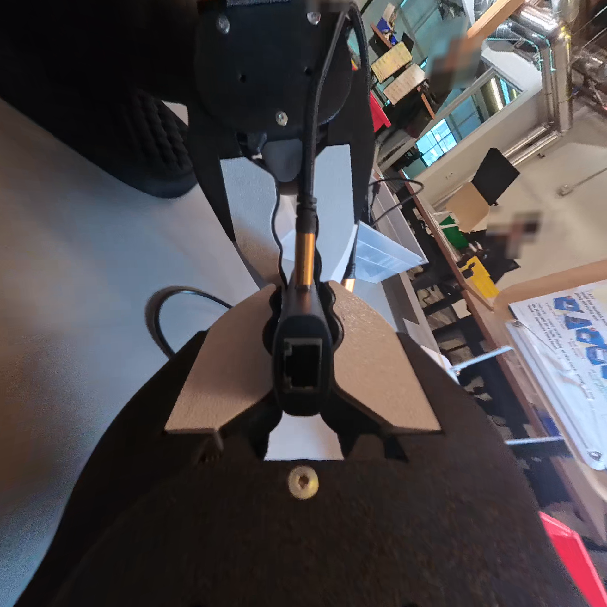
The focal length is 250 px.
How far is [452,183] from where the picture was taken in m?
4.893

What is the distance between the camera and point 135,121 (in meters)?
0.231

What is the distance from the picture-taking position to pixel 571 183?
3692 mm

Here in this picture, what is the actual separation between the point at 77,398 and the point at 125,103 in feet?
0.864

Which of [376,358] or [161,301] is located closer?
[376,358]

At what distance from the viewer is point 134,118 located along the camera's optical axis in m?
0.231

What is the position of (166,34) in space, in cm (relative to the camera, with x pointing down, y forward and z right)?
(-21.2, 20.0, -10.8)

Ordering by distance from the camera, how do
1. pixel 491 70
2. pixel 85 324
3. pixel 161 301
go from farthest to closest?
1. pixel 491 70
2. pixel 161 301
3. pixel 85 324

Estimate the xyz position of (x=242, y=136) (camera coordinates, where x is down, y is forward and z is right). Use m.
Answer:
(-0.087, 0.133, -0.032)

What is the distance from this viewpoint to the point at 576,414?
0.356m

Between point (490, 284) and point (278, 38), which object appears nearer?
point (278, 38)

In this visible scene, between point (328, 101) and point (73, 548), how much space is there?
0.168m

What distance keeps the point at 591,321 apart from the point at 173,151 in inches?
24.31

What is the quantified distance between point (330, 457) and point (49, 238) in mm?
269

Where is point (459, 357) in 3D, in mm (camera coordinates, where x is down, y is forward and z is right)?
(571, 2680, 1642)

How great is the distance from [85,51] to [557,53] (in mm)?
5010

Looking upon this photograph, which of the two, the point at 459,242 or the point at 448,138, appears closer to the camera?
the point at 459,242

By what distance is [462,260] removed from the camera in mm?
1676

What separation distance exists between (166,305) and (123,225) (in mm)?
72

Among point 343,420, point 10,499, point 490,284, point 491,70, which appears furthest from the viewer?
point 491,70

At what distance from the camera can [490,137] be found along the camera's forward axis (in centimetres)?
424.9

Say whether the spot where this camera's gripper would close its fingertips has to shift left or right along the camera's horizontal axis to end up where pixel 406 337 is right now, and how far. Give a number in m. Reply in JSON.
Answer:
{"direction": "right", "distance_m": 0.038}

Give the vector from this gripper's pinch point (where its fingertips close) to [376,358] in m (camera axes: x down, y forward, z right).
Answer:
(0.026, -0.062, 0.024)

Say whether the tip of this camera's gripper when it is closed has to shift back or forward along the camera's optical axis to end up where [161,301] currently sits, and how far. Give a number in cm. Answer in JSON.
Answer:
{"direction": "forward", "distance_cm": 4.6}

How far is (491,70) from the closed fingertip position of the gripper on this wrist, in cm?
658.1

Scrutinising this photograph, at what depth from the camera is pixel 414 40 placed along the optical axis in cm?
444.6

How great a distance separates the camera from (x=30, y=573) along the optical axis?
0.335 feet
